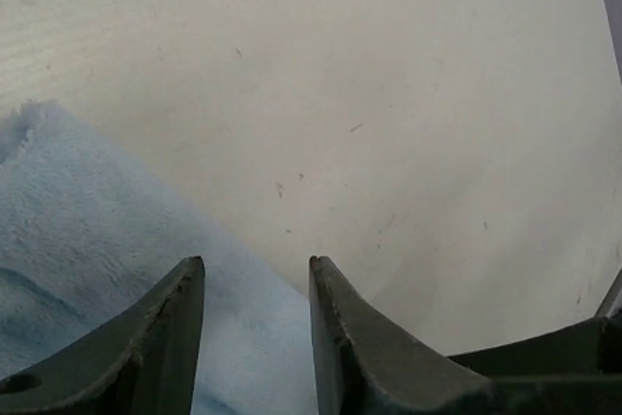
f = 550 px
Which side of the fingers is the blue towel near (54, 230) on, and how far over? Use millimetres.
Answer: left: 72
Tell me the distance from the viewpoint to the blue towel. Use millimetres.
Answer: 189
